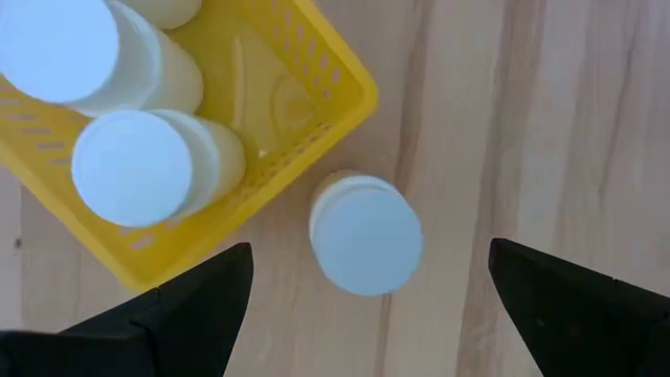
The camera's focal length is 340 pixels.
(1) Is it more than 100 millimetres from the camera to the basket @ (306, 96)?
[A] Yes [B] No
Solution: A
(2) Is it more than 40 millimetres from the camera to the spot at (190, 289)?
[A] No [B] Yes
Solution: B
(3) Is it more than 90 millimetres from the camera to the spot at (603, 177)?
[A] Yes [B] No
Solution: A
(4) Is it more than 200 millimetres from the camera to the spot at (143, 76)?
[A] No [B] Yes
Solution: A
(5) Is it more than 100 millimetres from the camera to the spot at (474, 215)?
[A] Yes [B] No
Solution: A
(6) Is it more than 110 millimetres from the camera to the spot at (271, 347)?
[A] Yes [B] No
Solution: A
